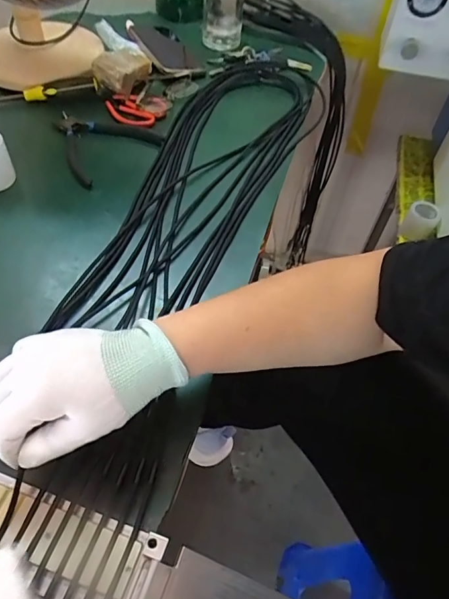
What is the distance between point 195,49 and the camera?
81.0 centimetres

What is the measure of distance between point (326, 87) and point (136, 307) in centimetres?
56.1

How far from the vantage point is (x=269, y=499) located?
1129 mm

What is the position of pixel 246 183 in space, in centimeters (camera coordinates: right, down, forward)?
(2.6, -13.5, 52.0)

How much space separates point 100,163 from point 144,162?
56mm

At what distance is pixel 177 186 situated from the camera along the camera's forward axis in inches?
20.50

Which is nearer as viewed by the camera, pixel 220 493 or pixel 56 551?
pixel 56 551

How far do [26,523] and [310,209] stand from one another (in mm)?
875

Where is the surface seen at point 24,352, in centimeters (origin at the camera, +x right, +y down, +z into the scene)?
(-14.0, 3.7, 30.8)

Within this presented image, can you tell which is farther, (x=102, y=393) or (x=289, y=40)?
(x=289, y=40)

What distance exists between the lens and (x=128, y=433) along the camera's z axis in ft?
1.114

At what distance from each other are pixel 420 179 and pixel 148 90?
1.848ft

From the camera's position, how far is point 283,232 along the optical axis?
1119mm

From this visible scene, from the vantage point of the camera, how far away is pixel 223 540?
42.21 inches

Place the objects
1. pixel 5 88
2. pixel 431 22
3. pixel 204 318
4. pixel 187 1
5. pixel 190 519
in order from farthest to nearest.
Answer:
pixel 190 519 > pixel 187 1 > pixel 431 22 > pixel 5 88 > pixel 204 318

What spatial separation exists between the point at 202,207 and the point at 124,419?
296 mm

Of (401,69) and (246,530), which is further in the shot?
(246,530)

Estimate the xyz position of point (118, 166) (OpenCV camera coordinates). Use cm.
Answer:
(-13.3, -16.7, 55.6)

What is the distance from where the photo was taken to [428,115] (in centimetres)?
102.2

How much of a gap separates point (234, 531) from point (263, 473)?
155mm

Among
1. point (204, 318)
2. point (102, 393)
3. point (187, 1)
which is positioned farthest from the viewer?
point (187, 1)

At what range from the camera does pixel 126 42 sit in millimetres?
725

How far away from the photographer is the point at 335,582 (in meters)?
0.676
